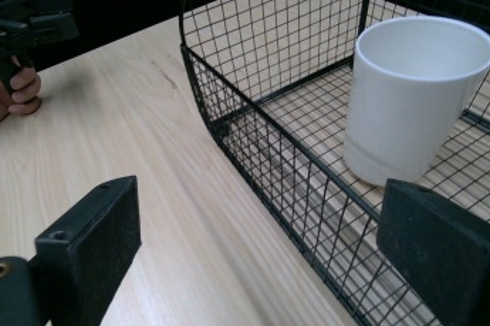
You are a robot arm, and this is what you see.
[request] For the cup located at column 409, row 99, is its width over 12 centimeters?
A: No
B: Yes
[reply] A
[request] what depth is the cup located at column 409, row 99 at
A: 34.6 centimeters
B: 8.7 centimeters
C: 17.4 centimeters
D: 69.1 centimeters
[reply] C
